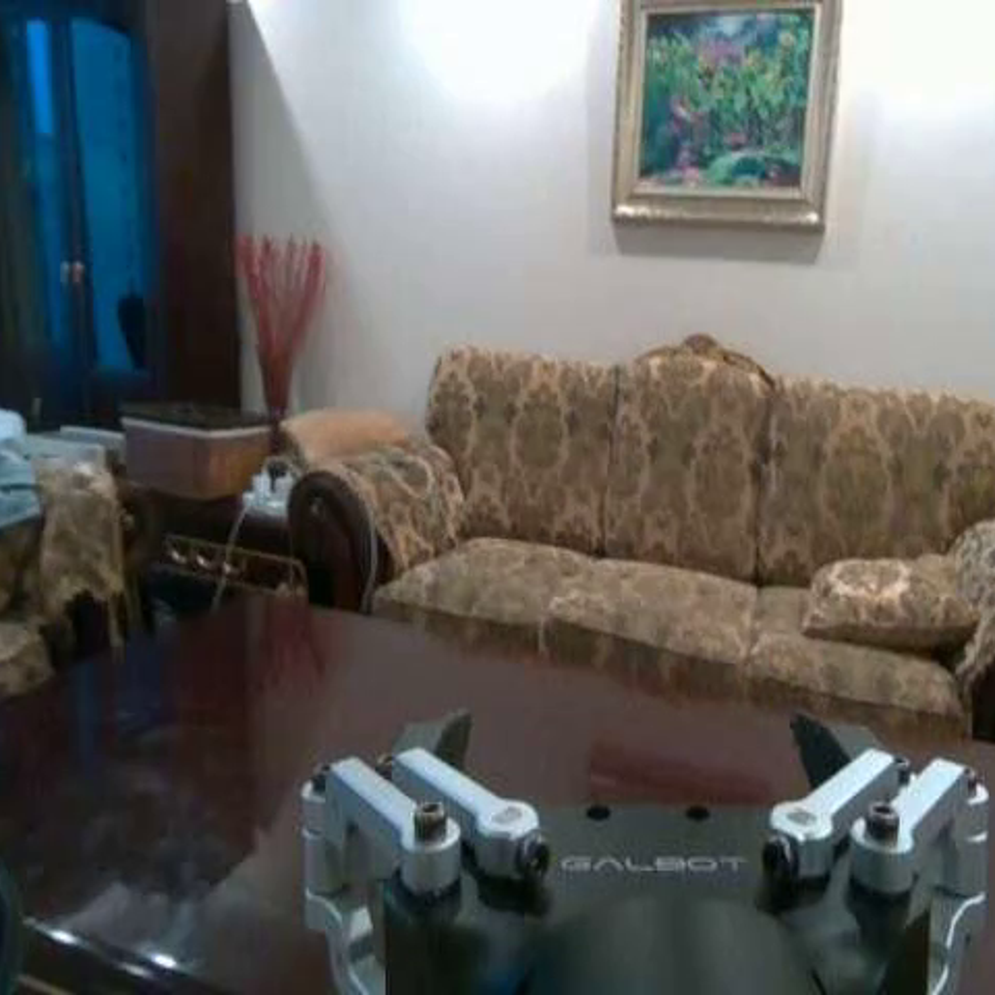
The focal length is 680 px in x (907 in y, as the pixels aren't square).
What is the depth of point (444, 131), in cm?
273.9
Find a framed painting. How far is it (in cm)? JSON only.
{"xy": [726, 81], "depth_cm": 242.0}
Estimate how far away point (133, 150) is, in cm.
269.3
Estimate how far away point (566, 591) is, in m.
1.944
